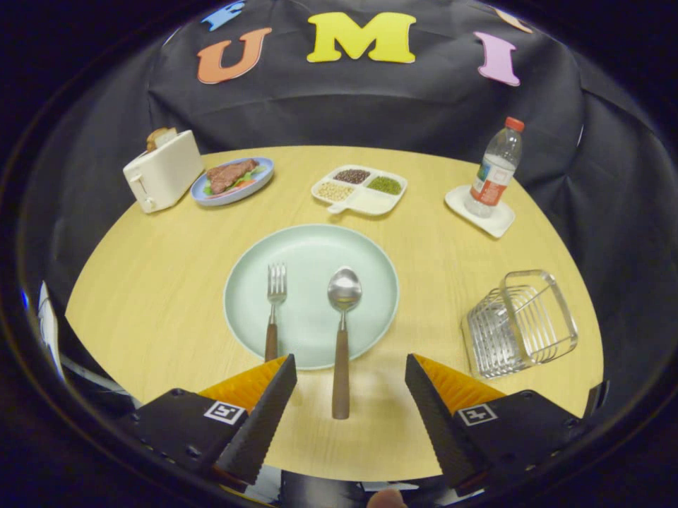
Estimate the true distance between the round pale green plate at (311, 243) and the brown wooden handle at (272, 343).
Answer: Approximately 17.0cm
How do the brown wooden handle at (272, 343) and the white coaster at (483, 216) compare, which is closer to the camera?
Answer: The brown wooden handle
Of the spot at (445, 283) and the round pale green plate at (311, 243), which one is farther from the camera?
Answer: The round pale green plate at (311, 243)
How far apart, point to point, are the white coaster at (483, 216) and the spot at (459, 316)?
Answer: Approximately 24.5cm
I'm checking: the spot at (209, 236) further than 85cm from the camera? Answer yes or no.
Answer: No
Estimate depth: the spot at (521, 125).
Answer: Approximately 20.6cm
